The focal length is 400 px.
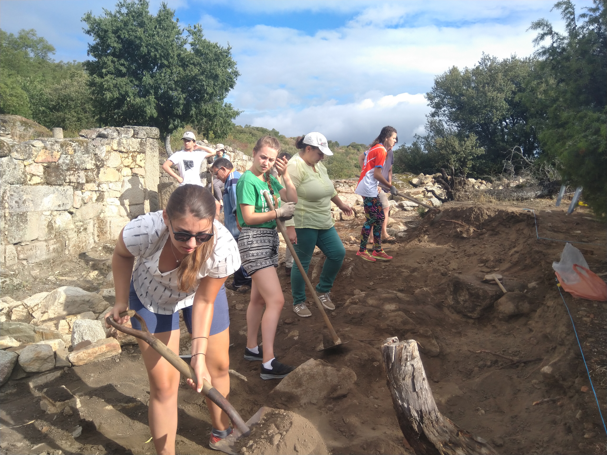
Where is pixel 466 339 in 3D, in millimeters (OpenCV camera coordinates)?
(1535, 1055, 3785)

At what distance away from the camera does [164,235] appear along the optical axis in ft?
6.86

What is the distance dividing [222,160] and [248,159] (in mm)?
8621

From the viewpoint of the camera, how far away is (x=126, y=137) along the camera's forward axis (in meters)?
7.34

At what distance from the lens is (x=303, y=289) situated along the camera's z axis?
4078 mm

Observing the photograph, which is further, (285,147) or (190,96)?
(285,147)

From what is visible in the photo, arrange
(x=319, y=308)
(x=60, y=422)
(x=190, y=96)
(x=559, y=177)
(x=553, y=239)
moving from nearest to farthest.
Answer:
(x=60, y=422) < (x=319, y=308) < (x=553, y=239) < (x=559, y=177) < (x=190, y=96)

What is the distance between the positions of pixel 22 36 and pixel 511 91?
1500 inches

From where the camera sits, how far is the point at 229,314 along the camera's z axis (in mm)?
3971

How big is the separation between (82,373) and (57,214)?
144 inches

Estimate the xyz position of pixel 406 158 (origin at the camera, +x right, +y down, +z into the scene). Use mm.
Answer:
(4135, -2802, 16172)

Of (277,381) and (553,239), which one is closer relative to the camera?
(277,381)

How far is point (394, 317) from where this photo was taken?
3918mm

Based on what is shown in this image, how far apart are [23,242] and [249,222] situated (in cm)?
449

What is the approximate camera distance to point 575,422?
2328 millimetres

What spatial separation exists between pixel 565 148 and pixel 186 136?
17.9 feet

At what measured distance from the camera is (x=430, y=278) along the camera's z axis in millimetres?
5387

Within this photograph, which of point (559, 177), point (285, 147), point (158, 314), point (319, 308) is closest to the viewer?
point (158, 314)

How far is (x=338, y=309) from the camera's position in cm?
445

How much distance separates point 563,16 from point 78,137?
23.3 feet

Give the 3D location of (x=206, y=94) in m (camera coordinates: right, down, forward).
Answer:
(-4.34, -5.95, 17.98)

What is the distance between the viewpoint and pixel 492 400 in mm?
2895
